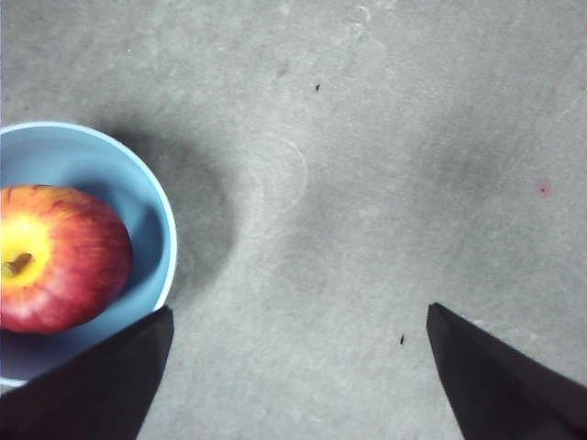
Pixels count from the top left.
The image puts the bowl at (171, 240) at a depth of 192 millimeters.
For the point at (131, 370) versus the point at (473, 20), the deeper object is the point at (473, 20).
Measured from the camera, the point at (177, 408) is 237 millimeters away.
The image puts the point at (284, 30) at a depth of 266 millimeters.
The estimated depth of the point at (281, 88) from the camera is 262 millimeters.
